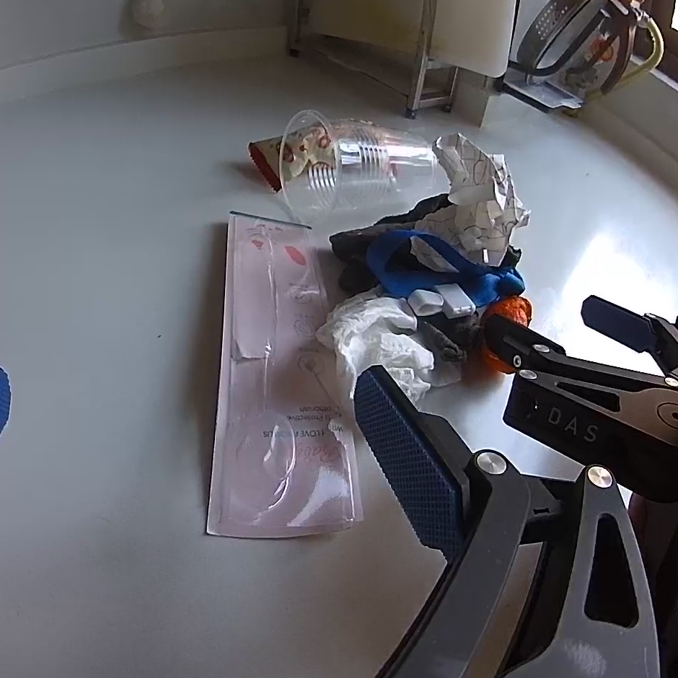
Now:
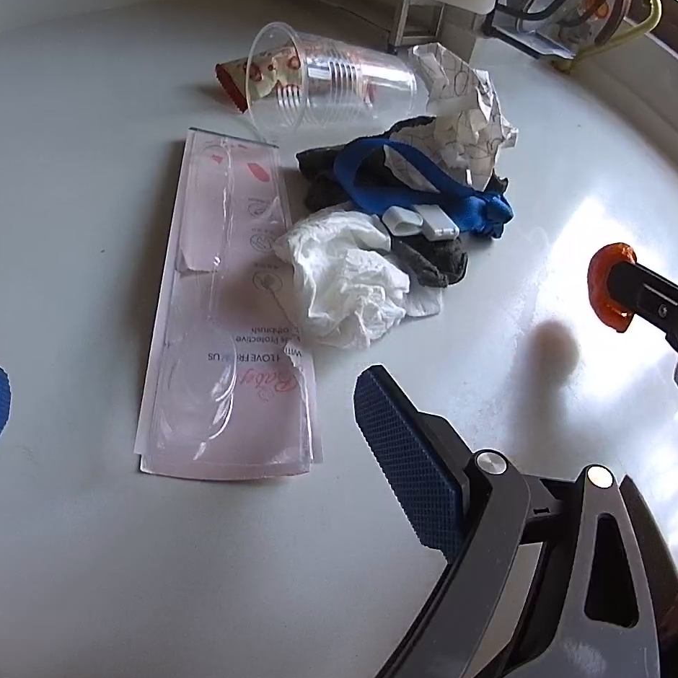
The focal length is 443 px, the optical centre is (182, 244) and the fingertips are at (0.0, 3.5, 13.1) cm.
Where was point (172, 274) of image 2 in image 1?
[229, 362]
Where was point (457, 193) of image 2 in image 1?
[475, 272]
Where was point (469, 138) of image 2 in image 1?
[486, 223]
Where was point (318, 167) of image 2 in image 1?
[350, 251]
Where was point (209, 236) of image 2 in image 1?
[258, 323]
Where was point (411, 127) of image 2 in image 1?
[434, 212]
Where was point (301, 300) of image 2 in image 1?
[343, 385]
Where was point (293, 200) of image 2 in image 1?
[328, 281]
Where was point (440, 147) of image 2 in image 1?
[459, 232]
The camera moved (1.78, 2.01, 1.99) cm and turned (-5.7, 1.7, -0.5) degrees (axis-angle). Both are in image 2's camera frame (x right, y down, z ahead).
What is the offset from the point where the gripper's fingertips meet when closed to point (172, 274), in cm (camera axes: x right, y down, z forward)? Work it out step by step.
Match in image 1: (229, 362)
Lens distortion: small
Corrected for the turn = (229, 362) rotated by (5.7, -1.7, 0.5) degrees = (214, 316)
Parallax in x = 214 − 172 = 42 px
Pixels from centre = 214 − 182 = 32 px
Depth = (focal length × move right − pixels from centre × move ahead) / parallax = (443 × 1.78 − 32 × 1.99) / 42 = (788.54 − 63.68) / 42 = 724.86 / 42 = 17.3 cm
Right of the camera = (x − centre x) × depth / focal length = (172 − 182) × 17.3 / 443 = -0.4 cm
Down from the camera = (y − centre y) × depth / focal length = (274 − 244) × 17.3 / 443 = 1.2 cm
From the fingertips = (right, down, depth) − fingertips = (-0.4, 1.2, 17.3) − (0.0, 3.5, 13.1) = (-0.4, -2.3, 4.2) cm
Between the fingers? no
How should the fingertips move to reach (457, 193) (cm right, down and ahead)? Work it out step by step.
Match in image 1: (475, 272)
Lens distortion: too large to triangulate
Depth ≈ 17.4 cm
Right of the camera ≈ 12.6 cm
Down from the camera ≈ -2.3 cm
From the fingertips = (right, down, depth) − fingertips = (12.6, -2.3, 17.4) − (0.0, 3.5, 13.1) = (12.6, -5.8, 4.3) cm
Between the fingers? no
